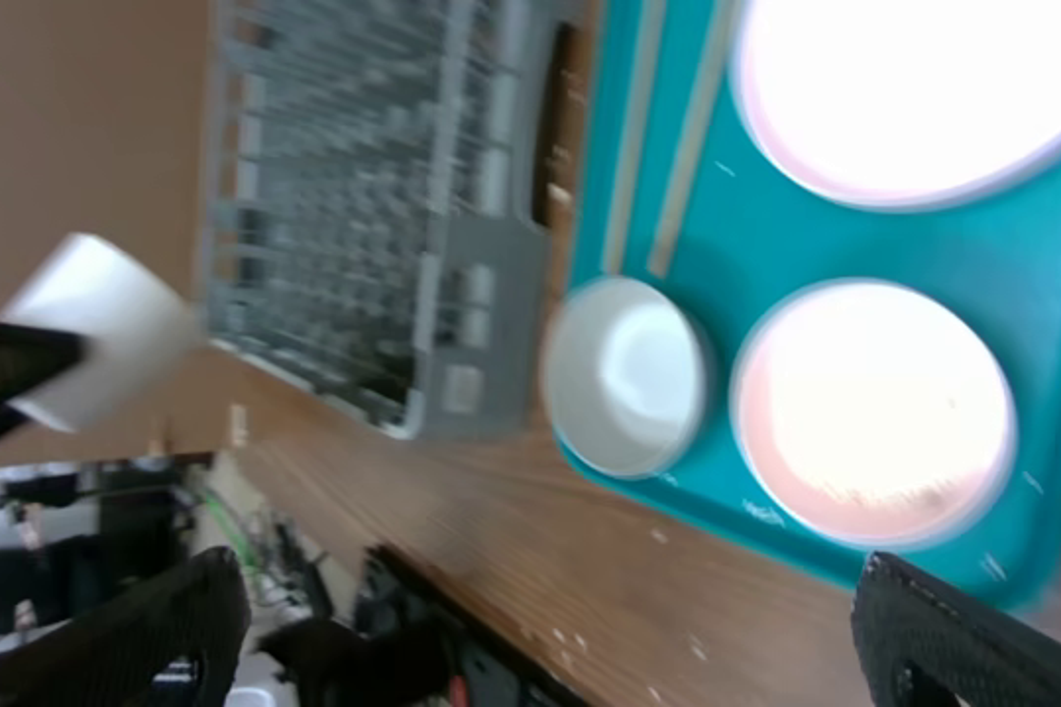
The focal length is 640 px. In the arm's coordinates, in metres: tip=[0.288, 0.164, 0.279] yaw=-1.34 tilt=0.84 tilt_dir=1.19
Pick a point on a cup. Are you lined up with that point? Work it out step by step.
Cup: pixel (99, 325)
Spot straight below the gripper: (944, 432)
Offset right in the image ≈ -0.320 m
Offset up in the image ≈ 0.050 m
Image right, in the arm's axes = (cos(yaw), sin(yaw)) = (cos(-1.34), sin(-1.34)) = (0.229, -0.973)
Image up, in the arm's axes = (-sin(yaw), cos(yaw)) = (0.973, 0.229)
Move = offset right × image right + offset up × image up = -0.320 × (0.229, -0.973) + 0.050 × (0.973, 0.229) = (-0.025, 0.323) m
New position = tip + move = (0.288, 0.164) + (-0.025, 0.323) = (0.263, 0.487) m
Distance to move = √((-0.025)² + 0.323²) = 0.324 m
Lined up (within 0.02 m)? 0.324 ≥ 0.02, so no
